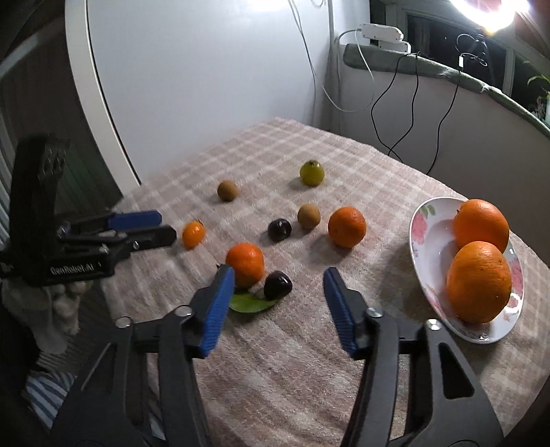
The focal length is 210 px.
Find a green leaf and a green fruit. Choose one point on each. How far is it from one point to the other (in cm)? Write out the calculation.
Green leaf: at (245, 303), depth ≈ 15.7 cm
Green fruit: at (312, 173), depth ≈ 27.1 cm
Offset in the image plane ≈ 14.5 cm
Depth offset = 27.1 - 15.7 = 11.4 cm
Straight-line distance = √(offset in the image plane² + depth offset²) = √(14.5² + 11.4²) = 18.4 cm
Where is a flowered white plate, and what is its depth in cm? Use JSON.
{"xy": [432, 244], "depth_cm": 18.2}
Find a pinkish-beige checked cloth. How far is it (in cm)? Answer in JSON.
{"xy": [279, 381], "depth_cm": 12.3}
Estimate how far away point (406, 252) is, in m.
0.194
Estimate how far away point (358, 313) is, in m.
0.075
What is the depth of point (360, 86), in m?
0.507
